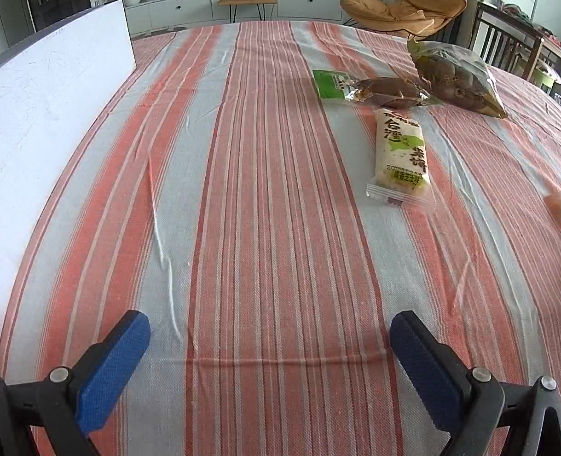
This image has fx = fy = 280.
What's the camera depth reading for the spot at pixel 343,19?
2045 millimetres
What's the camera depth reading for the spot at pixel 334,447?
84 millimetres
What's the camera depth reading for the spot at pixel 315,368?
104 millimetres
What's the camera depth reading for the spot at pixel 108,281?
121 millimetres
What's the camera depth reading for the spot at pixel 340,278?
129 millimetres
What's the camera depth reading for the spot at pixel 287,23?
400 millimetres
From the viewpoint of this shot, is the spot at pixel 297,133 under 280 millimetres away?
yes
